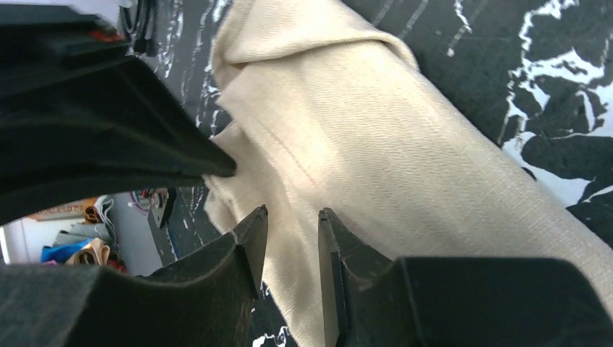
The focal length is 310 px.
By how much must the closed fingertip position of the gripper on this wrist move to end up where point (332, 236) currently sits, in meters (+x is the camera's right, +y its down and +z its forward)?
(0.016, 0.002, -0.049)

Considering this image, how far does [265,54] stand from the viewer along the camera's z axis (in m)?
0.172

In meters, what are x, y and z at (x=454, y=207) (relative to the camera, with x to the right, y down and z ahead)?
(0.052, 0.011, 0.111)

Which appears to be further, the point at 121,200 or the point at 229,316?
the point at 121,200

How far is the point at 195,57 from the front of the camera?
300mm

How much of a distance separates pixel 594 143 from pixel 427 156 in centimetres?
4.7

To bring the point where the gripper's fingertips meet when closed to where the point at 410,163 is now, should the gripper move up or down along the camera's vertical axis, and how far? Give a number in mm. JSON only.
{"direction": "up", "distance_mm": 23}

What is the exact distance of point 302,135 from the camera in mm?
169

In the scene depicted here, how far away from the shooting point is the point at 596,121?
0.091m

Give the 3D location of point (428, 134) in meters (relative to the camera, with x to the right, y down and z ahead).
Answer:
(0.045, -0.016, 0.116)

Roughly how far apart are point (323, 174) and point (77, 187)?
0.108 metres

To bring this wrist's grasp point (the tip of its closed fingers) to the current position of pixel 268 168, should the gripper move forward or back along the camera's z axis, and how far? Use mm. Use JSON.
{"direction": "forward", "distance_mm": 39}

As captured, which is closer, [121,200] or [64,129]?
[64,129]

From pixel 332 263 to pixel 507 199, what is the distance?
0.062 meters

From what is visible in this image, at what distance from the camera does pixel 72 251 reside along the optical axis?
1.990ft

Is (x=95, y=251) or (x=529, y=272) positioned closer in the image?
(x=529, y=272)

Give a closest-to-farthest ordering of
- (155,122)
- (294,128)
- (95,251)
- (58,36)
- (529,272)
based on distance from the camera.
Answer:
(529,272) < (58,36) < (155,122) < (294,128) < (95,251)

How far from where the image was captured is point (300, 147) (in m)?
0.172

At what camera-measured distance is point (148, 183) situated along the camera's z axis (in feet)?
0.499

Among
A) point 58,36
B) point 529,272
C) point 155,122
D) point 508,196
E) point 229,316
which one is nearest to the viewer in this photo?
point 529,272

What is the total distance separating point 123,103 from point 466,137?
0.146m

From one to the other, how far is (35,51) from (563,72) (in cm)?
18.2

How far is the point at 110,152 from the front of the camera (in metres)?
0.125

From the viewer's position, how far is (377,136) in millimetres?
132

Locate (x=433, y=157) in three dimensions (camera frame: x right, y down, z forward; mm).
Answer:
(46, -7, 115)

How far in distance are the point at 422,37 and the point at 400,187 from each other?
0.063 m

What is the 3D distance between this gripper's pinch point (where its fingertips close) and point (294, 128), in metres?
0.050
